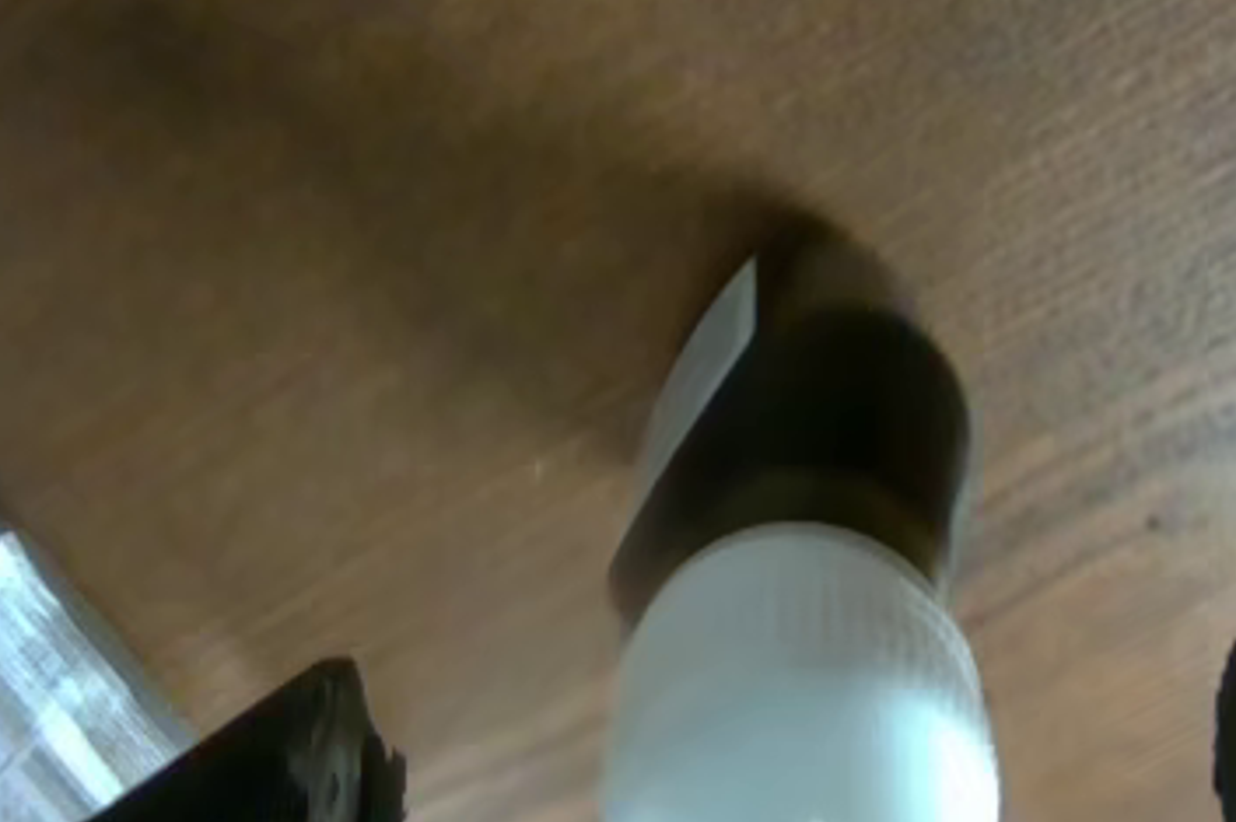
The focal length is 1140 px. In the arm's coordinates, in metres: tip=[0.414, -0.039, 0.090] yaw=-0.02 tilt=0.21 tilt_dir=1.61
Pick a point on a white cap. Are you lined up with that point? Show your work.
White cap: at (803, 778)
Going straight down, the gripper lands at: (747, 723)
Offset right in the image: about 0.004 m
Offset up in the image: about 0.005 m, ignoring height (the point only appears below the landing spot because of the viewpoint)
Image right, in the arm's axes = (cos(yaw), sin(yaw)) = (cos(-0.02), sin(-0.02)) = (1.000, -0.020)
Image up, in the arm's axes = (-sin(yaw), cos(yaw)) = (0.020, 1.000)
Move = offset right * image right + offset up * image up = 0.004 * (1.000, -0.020) + 0.005 * (0.020, 1.000) = (0.004, 0.005) m
New position = tip + move = (0.414, -0.039) + (0.004, 0.005) = (0.418, -0.034) m
Distance to move = sqrt(0.004^2 + 0.005^2) = 0.006 m
Lined up (within 0.02 m)? 0.006 < 0.02, so yes
